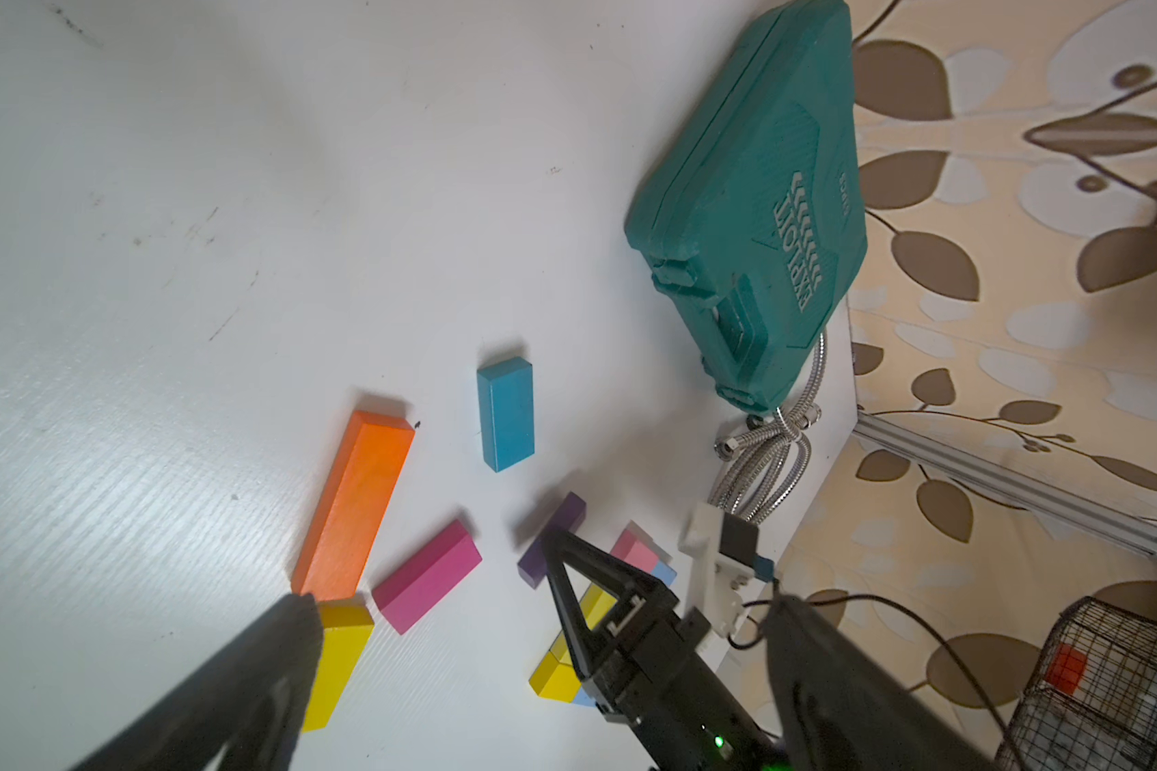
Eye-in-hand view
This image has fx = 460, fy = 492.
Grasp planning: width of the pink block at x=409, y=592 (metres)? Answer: I'd estimate 0.030 meters.
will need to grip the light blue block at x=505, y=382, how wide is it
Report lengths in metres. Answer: 0.033 meters
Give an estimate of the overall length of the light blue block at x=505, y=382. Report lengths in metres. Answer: Around 0.062 meters long.
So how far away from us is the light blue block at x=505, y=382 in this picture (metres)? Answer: Somewhere near 0.256 meters.
